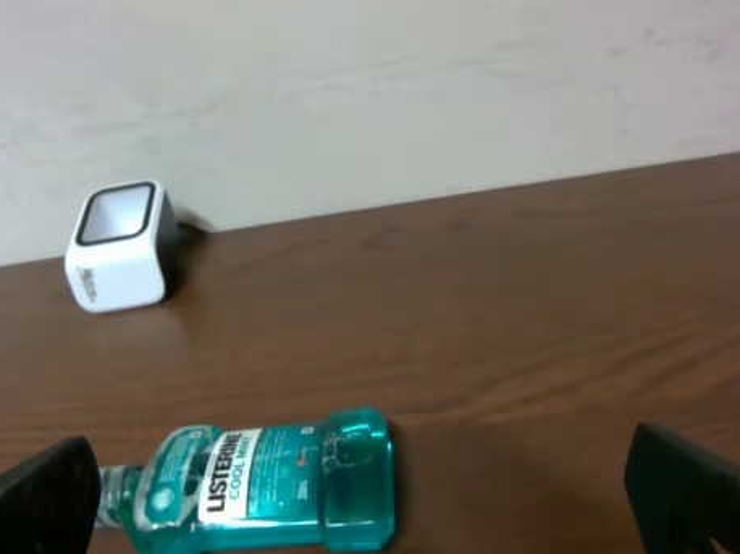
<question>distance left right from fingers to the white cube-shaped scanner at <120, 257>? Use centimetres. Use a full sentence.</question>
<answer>To line the gripper up with the white cube-shaped scanner at <120, 257>, it needs to move 20.8 centimetres to the left.</answer>
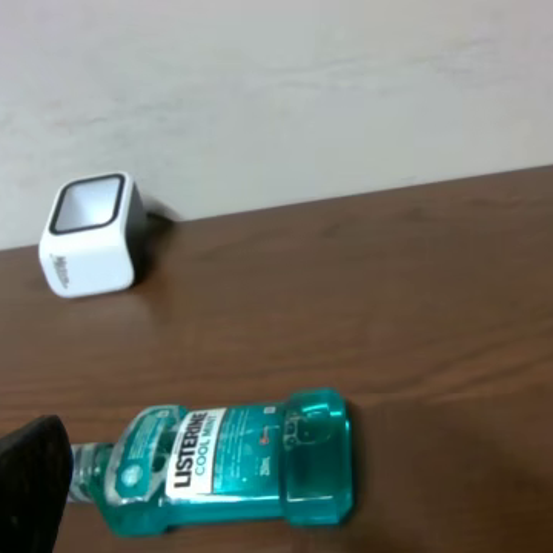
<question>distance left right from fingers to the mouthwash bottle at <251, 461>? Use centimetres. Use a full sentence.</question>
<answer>To line the gripper up with the mouthwash bottle at <251, 461>, it needs to move 3.1 centimetres to the left.</answer>
